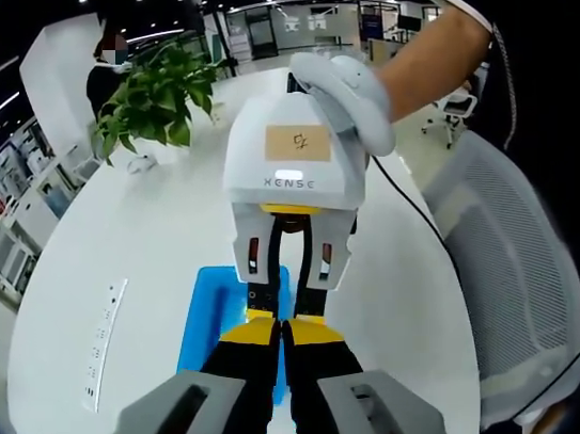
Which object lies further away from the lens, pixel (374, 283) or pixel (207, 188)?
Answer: Pixel (207, 188).
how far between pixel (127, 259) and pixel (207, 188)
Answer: Approximately 24.4cm.
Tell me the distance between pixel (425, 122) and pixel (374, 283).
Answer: Approximately 256.5cm.
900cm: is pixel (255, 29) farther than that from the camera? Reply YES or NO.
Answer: NO.
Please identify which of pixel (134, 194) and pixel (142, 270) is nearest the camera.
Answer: Pixel (142, 270).
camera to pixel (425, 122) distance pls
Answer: Approximately 206.7cm.
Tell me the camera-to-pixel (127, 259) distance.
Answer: Approximately 37.4cm.
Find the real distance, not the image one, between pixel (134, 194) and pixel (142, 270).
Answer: Approximately 30.0cm.
